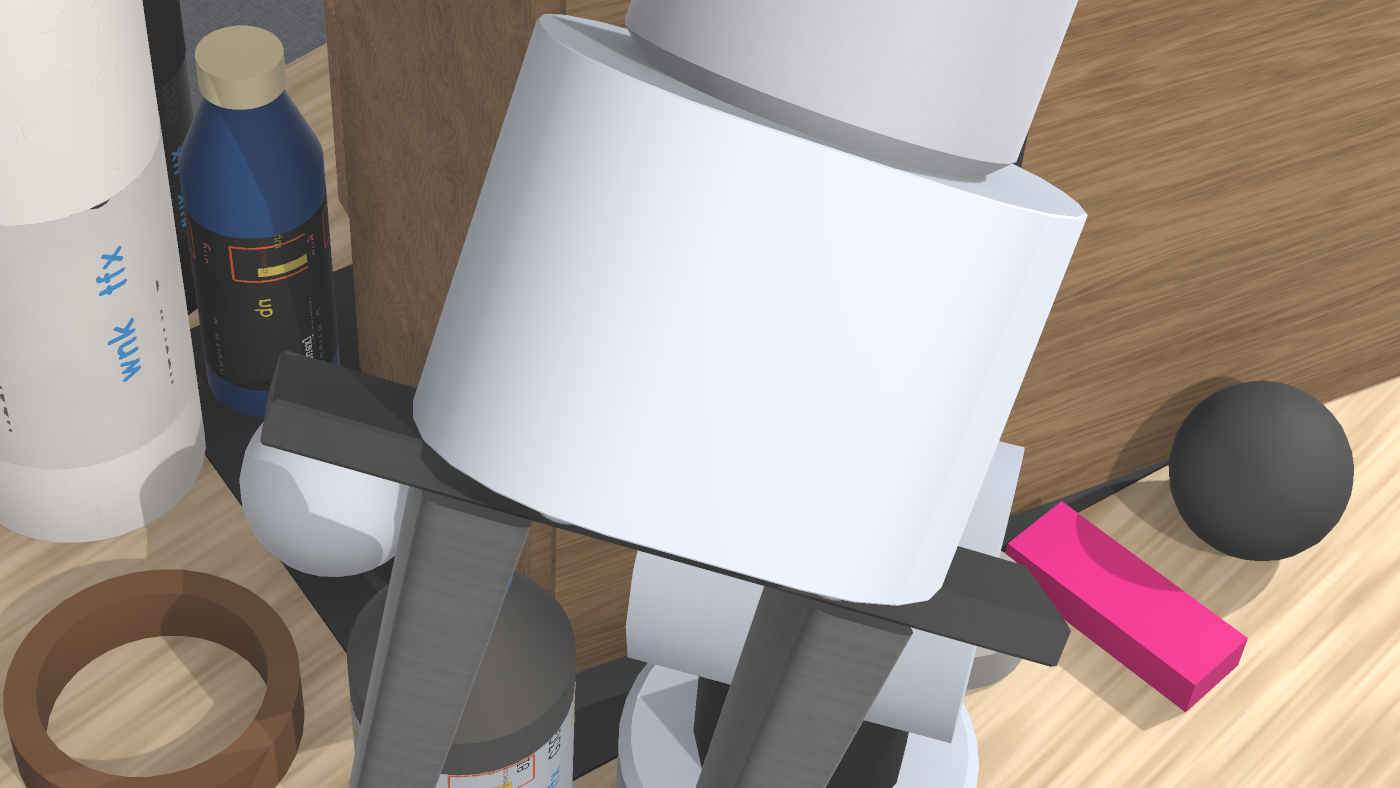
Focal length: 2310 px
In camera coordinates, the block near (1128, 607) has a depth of 82.9 cm.
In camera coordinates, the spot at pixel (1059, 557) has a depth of 84.4 cm.
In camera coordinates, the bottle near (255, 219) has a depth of 81.5 cm.
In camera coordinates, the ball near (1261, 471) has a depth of 82.3 cm.
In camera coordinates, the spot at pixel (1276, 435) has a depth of 82.5 cm.
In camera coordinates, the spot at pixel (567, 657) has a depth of 67.7 cm.
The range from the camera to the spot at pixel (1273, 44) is 75.0 cm.
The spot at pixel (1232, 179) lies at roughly 79.1 cm from the camera.
